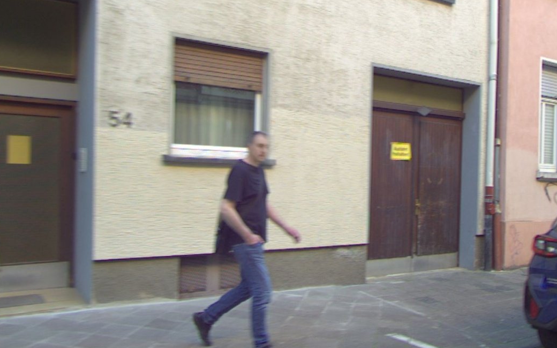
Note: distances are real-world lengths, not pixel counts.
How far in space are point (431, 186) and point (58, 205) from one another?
562cm

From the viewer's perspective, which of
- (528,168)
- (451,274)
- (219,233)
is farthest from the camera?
(528,168)

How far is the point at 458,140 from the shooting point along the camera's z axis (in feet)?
29.2

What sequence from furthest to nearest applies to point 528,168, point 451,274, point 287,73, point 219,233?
point 528,168 → point 451,274 → point 287,73 → point 219,233

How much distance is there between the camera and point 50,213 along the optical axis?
20.0 ft

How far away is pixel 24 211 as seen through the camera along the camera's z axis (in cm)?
592

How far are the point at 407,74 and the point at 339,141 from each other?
6.39 feet

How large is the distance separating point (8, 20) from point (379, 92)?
4.93 m

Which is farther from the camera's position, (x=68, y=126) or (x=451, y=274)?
(x=451, y=274)

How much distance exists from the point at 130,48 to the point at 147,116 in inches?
27.5

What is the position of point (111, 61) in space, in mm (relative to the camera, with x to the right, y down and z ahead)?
(-1705, -1108, 5426)

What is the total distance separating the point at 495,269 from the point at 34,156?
677cm

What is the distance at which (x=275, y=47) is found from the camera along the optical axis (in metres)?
6.49

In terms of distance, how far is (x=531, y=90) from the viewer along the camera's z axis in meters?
9.09

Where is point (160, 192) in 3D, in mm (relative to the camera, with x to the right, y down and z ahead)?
(-1288, 196, 5780)

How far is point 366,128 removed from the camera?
23.9 ft

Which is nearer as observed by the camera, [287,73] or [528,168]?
[287,73]

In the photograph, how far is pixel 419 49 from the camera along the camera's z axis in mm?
7835

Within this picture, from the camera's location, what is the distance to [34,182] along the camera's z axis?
599 centimetres

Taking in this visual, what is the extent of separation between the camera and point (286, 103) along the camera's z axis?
261 inches

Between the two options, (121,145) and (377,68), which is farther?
(377,68)

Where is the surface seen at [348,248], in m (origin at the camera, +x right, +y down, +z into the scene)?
(0.96, 0.98, 7.23)

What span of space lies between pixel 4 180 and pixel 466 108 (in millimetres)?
6923
